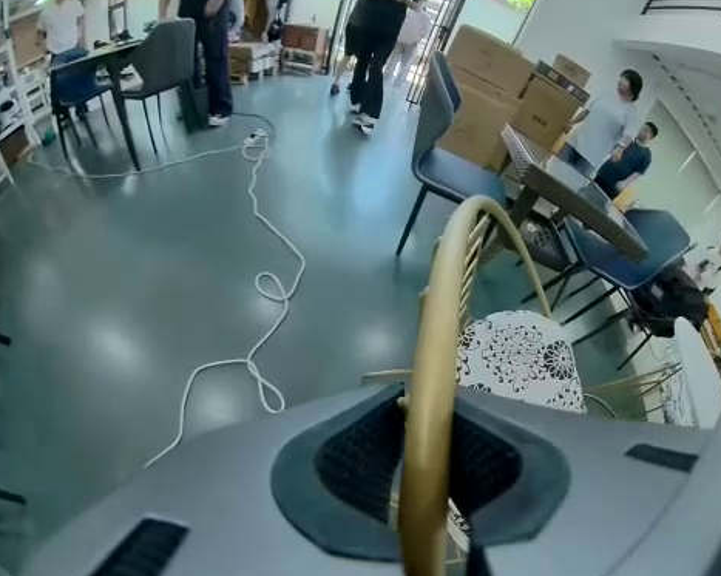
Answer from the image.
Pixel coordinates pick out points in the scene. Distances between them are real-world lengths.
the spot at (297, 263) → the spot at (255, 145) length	108 centimeters
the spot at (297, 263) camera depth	100 centimeters
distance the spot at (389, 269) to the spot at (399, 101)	315 centimeters
